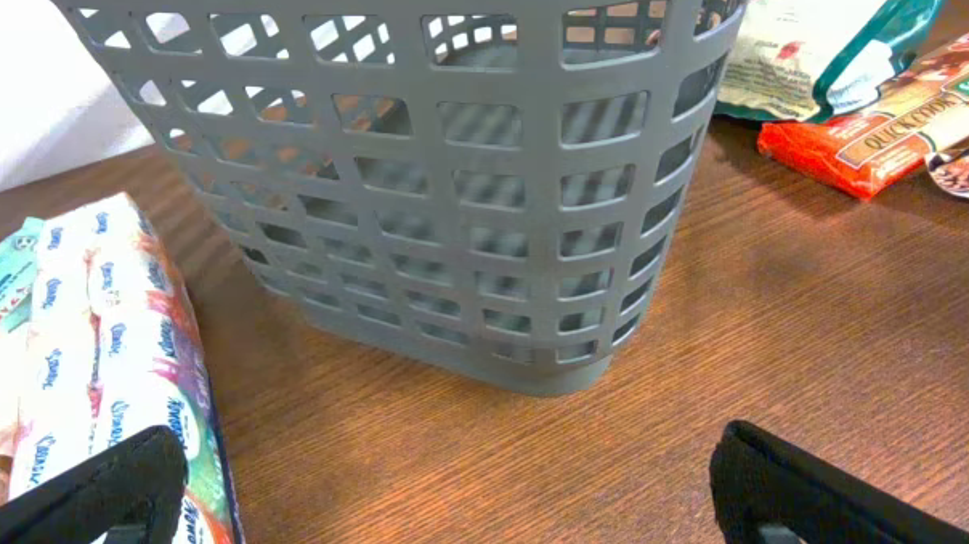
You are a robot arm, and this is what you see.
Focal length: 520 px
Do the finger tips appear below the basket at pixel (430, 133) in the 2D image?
Yes.
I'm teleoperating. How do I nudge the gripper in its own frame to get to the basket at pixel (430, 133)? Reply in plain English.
The gripper should go 0.3 inches to the left, 1.6 inches up and 3.4 inches forward.
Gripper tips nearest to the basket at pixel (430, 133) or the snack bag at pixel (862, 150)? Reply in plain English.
The basket, it's closer.
